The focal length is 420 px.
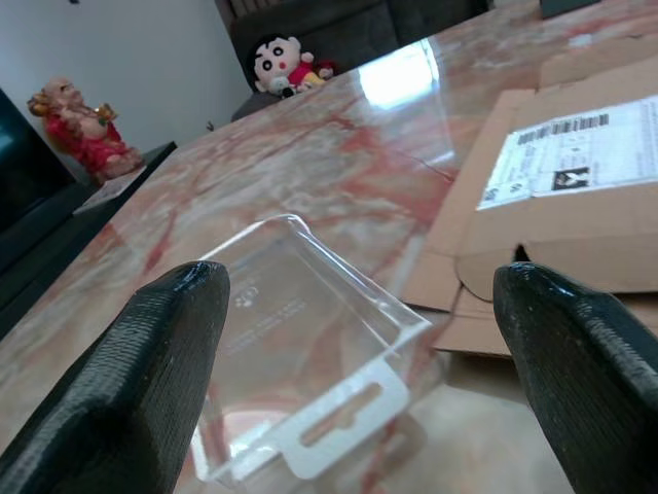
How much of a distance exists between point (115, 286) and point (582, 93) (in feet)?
1.384

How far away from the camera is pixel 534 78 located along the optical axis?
395 millimetres

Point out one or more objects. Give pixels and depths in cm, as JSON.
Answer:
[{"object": "tray", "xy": [297, 349], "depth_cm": 20.9}]

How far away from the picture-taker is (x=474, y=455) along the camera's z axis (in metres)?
0.135

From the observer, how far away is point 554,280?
80 mm

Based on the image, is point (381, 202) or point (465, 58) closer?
point (381, 202)

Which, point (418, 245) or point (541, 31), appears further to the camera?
point (541, 31)

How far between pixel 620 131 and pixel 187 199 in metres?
0.446

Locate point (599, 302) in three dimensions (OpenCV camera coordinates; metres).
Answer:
(0.045, 0.010, 0.070)

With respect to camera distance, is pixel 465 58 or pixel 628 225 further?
pixel 465 58

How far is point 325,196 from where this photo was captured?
357 millimetres

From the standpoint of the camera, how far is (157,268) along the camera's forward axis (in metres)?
0.375

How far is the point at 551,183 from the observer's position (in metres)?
0.233

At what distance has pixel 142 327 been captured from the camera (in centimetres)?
6.5

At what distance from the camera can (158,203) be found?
1.842 ft

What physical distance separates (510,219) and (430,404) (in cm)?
11.6

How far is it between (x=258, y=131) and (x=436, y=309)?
0.548 m

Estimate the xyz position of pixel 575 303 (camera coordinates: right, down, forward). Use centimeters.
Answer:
(4.2, 1.0, 7.1)
